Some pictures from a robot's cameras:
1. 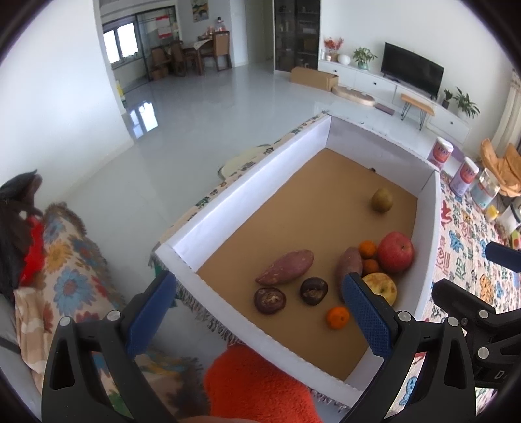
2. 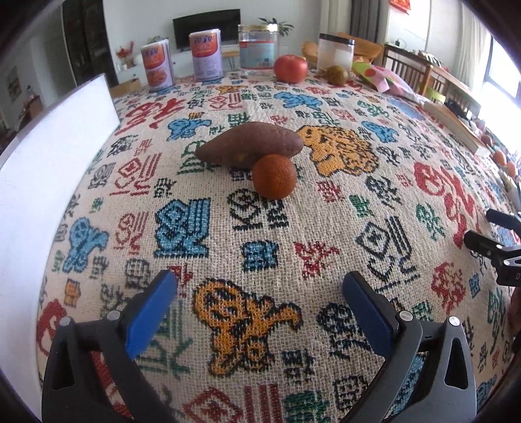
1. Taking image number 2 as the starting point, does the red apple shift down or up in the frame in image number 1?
Down
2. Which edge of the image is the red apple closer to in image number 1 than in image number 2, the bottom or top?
Bottom
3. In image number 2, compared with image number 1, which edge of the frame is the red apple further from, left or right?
Right
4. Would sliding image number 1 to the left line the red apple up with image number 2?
Yes
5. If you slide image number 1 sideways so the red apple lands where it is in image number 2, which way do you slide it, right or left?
Left
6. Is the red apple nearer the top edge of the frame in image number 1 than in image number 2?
No
